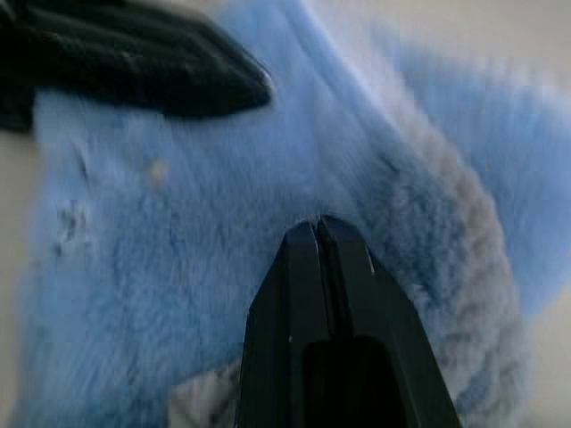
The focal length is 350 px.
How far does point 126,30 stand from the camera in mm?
92

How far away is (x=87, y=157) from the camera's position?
100 millimetres

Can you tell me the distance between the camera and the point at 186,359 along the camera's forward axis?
0.079 meters

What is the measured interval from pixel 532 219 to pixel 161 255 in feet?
0.305

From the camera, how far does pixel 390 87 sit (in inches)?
4.21

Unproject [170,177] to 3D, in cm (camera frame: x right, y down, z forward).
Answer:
(-3.2, -1.0, 10.1)

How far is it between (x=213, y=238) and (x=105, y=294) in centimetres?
2.9

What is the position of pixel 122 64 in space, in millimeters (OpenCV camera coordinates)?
(-42, -40, 92)

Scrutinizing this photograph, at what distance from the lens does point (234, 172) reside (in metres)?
0.103

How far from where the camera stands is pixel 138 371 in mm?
77

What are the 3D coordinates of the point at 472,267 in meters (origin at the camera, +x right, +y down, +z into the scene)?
(0.043, 0.012, 0.078)

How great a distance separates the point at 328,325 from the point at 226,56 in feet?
0.270

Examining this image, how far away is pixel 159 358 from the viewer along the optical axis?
0.258 ft

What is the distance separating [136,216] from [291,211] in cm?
4.2

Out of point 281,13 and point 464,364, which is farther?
point 281,13

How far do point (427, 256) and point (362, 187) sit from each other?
0.081 ft

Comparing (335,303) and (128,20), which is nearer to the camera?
(335,303)

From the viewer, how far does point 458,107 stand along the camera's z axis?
101mm

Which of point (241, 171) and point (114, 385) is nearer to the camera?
point (114, 385)

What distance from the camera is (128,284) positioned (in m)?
0.086

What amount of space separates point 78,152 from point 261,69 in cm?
6.1
